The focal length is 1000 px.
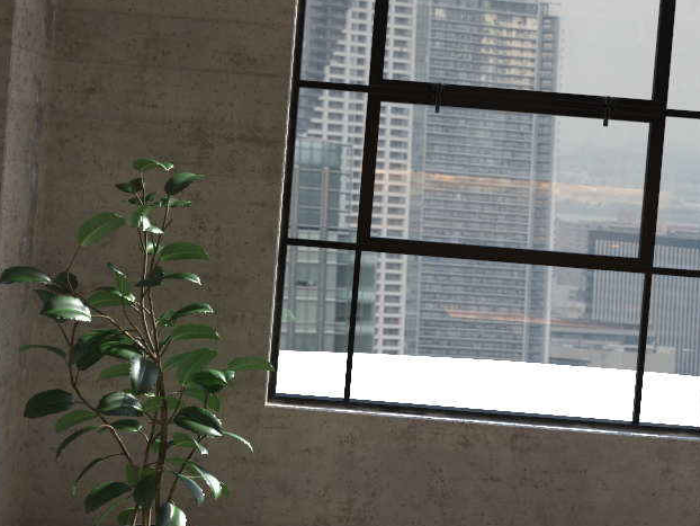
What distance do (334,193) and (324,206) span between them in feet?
0.22

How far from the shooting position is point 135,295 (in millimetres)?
3914

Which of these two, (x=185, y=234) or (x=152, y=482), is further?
(x=185, y=234)

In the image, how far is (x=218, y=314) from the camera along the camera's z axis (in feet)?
12.8

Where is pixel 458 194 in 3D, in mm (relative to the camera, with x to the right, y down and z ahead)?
(430, -272, 3940)

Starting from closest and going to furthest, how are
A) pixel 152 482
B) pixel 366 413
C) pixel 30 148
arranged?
1. pixel 152 482
2. pixel 30 148
3. pixel 366 413

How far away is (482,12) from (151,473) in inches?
84.1

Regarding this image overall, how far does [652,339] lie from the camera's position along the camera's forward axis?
3984mm

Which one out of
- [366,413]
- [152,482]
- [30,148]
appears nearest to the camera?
[152,482]

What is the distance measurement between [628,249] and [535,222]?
1.27 feet

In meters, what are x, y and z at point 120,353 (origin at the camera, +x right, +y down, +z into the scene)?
(-0.77, 0.30, 3.40)

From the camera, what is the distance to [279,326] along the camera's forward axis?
3965mm

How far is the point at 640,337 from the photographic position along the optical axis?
13.0ft

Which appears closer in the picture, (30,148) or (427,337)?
(30,148)

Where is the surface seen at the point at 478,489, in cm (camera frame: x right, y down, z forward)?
(50, 88, 397)

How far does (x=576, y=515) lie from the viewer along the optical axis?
3.97 metres

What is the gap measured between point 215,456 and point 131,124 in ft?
4.39

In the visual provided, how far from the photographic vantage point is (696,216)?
12.9ft

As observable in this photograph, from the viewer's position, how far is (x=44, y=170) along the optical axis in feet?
12.7

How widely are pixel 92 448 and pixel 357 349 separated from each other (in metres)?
1.11

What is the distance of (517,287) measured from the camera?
397cm

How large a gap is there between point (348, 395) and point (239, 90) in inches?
50.3
